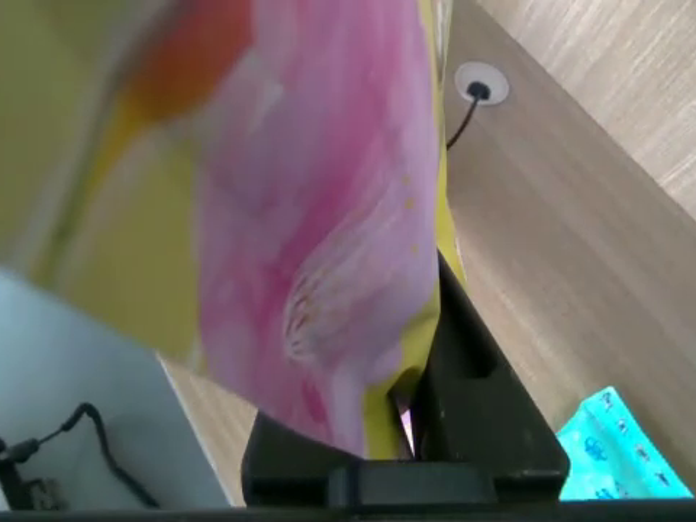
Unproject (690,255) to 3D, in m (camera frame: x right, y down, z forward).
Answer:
(0.316, -0.005, 0.449)

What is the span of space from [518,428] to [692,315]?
453 millimetres

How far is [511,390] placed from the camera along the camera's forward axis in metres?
0.079

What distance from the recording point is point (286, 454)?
0.073 m

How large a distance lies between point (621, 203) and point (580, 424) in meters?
0.217

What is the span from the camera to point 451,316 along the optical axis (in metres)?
0.091

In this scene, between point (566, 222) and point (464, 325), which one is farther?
point (566, 222)

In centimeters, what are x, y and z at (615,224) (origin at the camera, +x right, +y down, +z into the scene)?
(25.0, -3.4, 45.3)

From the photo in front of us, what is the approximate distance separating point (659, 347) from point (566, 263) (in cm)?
10.1

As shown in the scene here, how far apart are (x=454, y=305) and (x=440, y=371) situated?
0.016m

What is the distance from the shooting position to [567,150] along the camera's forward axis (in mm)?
489

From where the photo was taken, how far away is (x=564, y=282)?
42.4 centimetres

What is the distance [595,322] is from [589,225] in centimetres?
9.5

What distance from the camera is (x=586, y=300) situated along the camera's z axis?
419 mm

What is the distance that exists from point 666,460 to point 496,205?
0.796 ft

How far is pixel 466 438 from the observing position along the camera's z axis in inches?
2.83

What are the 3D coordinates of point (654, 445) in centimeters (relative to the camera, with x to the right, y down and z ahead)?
(23.8, 14.4, 37.6)

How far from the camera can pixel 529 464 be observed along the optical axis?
0.069 m

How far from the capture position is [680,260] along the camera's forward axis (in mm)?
447
